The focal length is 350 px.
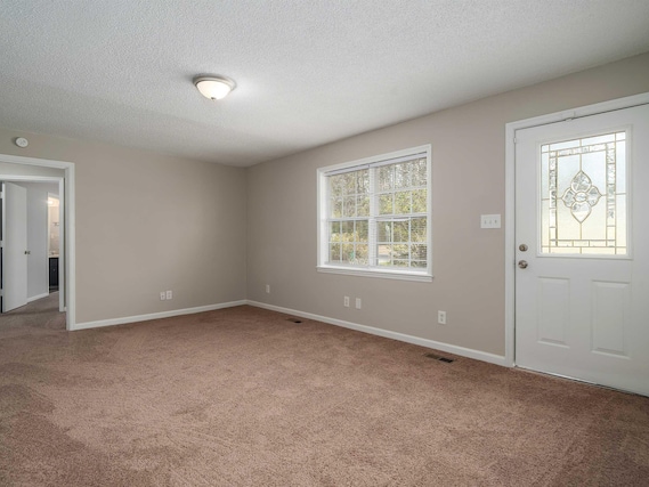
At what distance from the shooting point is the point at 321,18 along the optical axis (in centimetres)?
213

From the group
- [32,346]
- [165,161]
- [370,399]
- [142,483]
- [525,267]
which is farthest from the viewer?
[165,161]

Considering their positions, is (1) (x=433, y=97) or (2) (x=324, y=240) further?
(2) (x=324, y=240)

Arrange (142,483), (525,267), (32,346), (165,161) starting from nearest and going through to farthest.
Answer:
(142,483)
(525,267)
(32,346)
(165,161)

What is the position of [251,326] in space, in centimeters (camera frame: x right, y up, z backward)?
(-97, -110, -470)

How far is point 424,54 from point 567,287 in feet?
7.05

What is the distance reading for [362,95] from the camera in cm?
324

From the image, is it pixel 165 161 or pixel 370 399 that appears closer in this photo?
pixel 370 399

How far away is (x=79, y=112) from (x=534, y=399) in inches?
189

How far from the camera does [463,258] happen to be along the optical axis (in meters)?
3.48

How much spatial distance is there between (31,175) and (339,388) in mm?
5944

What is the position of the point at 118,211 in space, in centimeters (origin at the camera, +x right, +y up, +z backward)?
(-287, 45, -492)

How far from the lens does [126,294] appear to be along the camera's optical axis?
4984 millimetres

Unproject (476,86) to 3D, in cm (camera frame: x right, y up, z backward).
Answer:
(131, 136, -305)

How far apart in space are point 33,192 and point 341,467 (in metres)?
7.87

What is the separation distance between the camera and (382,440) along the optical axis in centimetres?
201

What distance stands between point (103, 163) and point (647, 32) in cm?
565

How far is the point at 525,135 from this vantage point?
121 inches

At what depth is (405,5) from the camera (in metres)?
2.02

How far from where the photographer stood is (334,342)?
12.9 feet

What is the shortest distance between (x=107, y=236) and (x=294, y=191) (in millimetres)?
2662

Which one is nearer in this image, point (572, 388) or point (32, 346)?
point (572, 388)

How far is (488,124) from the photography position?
129 inches
